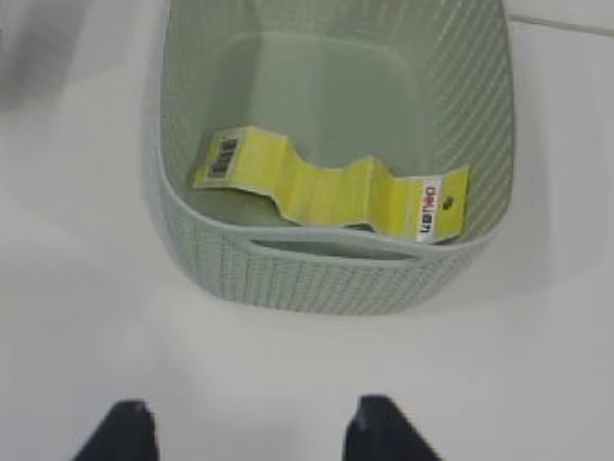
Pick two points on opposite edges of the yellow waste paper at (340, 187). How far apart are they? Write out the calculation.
Actual size ≈ 13.1 cm
Edges: (205, 161), (464, 211)
Apparent size = √((464 − 205)² + (211 − 161)²) = 264 px
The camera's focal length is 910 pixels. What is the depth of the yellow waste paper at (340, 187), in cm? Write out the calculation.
Depth = focal length × actual size / apparent size = 910 × 13.1 / 264 = 45.2 cm
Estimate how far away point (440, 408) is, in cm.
41.7
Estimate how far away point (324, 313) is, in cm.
43.0
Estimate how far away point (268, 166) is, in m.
0.454
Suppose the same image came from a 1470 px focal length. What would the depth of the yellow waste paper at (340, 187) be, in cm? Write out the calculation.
Depth = focal length × actual size / apparent size = 1470 × 13.1 / 264 = 72.9 cm
